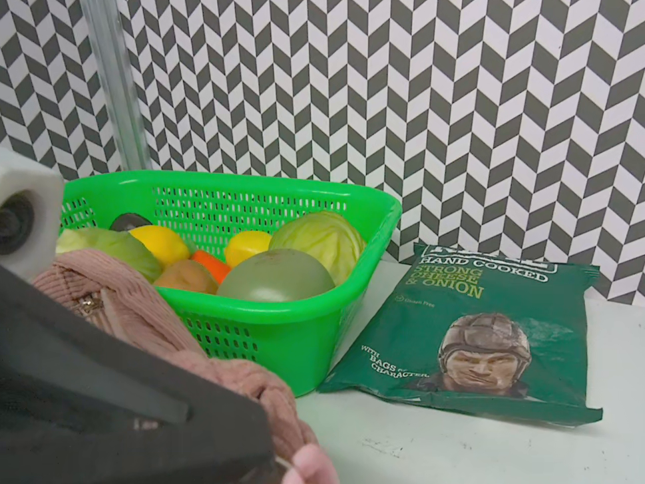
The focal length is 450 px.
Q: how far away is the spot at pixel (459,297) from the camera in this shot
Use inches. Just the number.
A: 15.3
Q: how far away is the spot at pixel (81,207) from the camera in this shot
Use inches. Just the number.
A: 20.9
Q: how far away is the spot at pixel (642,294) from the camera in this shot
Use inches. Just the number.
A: 17.8
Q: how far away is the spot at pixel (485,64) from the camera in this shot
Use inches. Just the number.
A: 18.1
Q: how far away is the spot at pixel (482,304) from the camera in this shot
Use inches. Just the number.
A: 15.0
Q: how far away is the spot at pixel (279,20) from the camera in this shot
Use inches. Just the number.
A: 21.2
